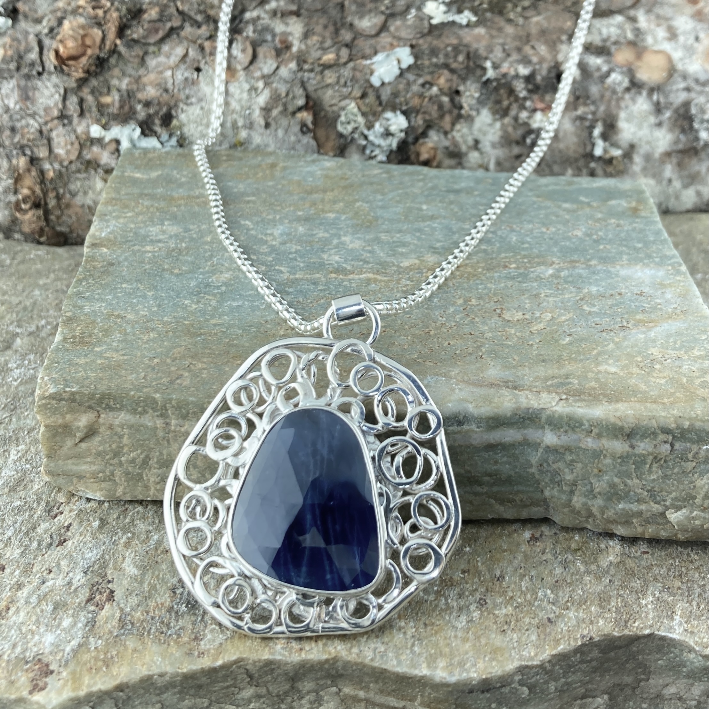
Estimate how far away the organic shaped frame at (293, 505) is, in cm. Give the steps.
Opposite edges: (312, 337), (312, 635)
True span ≈ 4.8 cm
Span in the image = 635 − 337 = 298 px
Focal length ≈ 770 px
Depth = focal length × true span / span in the image = 770 × 4.8 / 298 = 12.4 cm
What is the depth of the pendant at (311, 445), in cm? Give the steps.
Opposite edges: (180, 576), (436, 406)
True span ≈ 5.0 cm
Span in the image = √((436 − 180)² + (576 − 406)²) = 307 px
Depth = focal length × true span / span in the image = 770 × 5.0 / 307 = 12.5 cm
